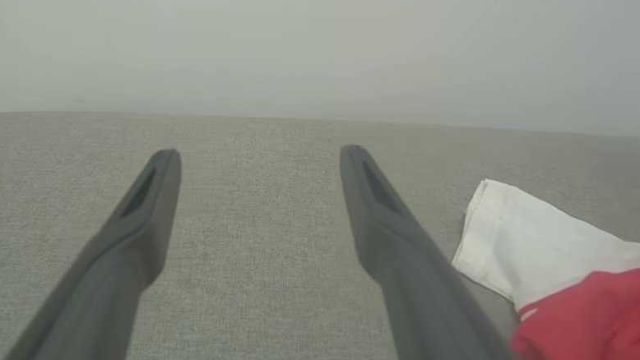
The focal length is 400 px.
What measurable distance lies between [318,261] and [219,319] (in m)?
0.071

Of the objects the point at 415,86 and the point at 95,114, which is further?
the point at 415,86

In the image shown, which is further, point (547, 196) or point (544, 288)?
point (547, 196)

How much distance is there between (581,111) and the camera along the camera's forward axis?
659 millimetres

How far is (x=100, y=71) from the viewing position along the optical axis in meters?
0.536

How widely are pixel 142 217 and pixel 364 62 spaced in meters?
0.528

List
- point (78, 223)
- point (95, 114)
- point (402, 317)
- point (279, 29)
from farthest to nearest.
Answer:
1. point (279, 29)
2. point (95, 114)
3. point (78, 223)
4. point (402, 317)

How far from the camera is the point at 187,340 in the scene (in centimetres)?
21.4

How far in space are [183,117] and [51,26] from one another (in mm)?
268

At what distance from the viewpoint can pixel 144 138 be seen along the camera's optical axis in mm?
369

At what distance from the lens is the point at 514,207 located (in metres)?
0.332

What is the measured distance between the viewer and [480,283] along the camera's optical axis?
0.268 metres

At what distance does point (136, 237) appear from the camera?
7.5cm

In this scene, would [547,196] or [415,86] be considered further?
[415,86]

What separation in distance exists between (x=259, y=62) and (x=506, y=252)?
39.6cm

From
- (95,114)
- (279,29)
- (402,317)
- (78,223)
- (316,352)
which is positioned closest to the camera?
(402,317)

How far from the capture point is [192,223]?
27.9 centimetres

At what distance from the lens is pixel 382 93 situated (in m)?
0.598

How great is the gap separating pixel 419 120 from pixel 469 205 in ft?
1.060

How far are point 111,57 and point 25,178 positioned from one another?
289 mm

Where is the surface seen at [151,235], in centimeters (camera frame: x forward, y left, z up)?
(7.9, 3.3, -1.1)

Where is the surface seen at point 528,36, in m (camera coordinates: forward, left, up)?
(0.572, -0.293, 0.202)

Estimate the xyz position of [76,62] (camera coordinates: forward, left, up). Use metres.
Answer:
(0.525, 0.344, 0.164)
